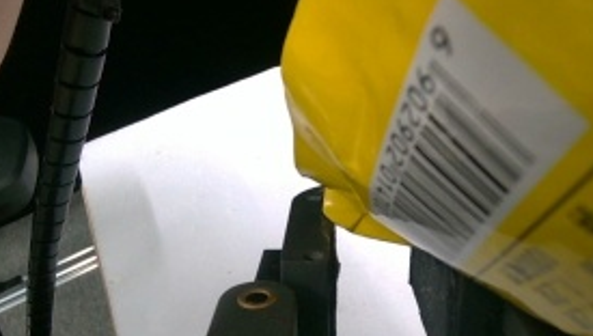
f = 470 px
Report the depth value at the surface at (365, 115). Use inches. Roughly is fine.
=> Measured from the camera, the surface at (365, 115) is 3 inches away.
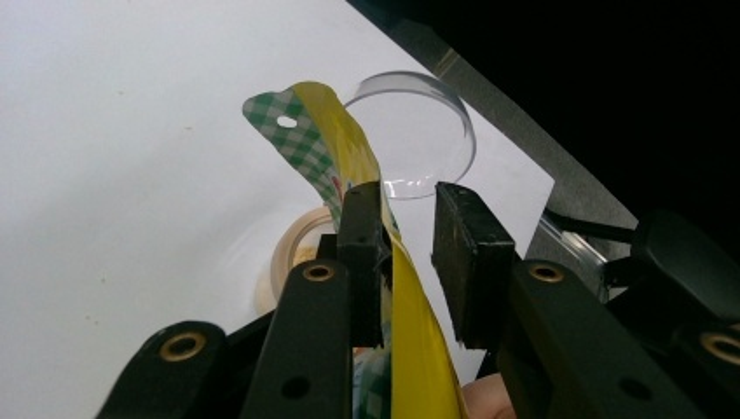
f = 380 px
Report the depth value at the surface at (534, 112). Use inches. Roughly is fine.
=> Measured from the camera, the surface at (534, 112) is 50 inches away.
